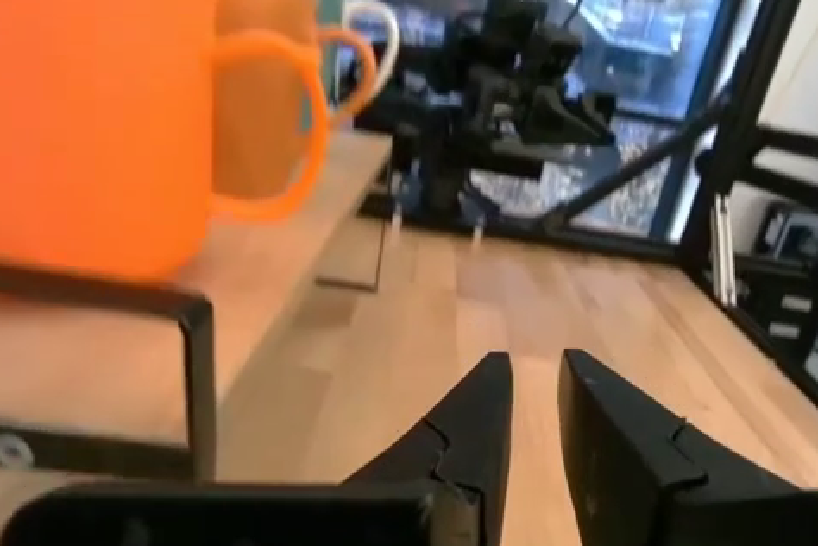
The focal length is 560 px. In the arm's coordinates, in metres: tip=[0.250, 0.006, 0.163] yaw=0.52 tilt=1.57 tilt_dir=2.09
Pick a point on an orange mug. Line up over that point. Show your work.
Orange mug: pixel (76, 49)
Spot straight below the gripper: below the image
Gap right in the image ≈ -0.118 m
Gap up in the image ≈ 0.046 m
Image right, in the arm's axes = (cos(yaw), sin(yaw)) = (cos(0.52), sin(0.52)) = (0.868, 0.497)
Image up, in the arm's axes = (-sin(yaw), cos(yaw)) = (-0.497, 0.868)
Move = gap right * image right + gap up * image up = -0.118 * (0.868, 0.497) + 0.046 * (-0.497, 0.868) = (-0.125, -0.019) m
Goal = tip + move = (0.250, 0.006) + (-0.125, -0.019) = (0.125, -0.013) m
Distance to move = sqrt((-0.125)^2 + (-0.019)^2) = 0.126 m
Lined up already (within 0.02 m)? 0.126 >= 0.02, so no
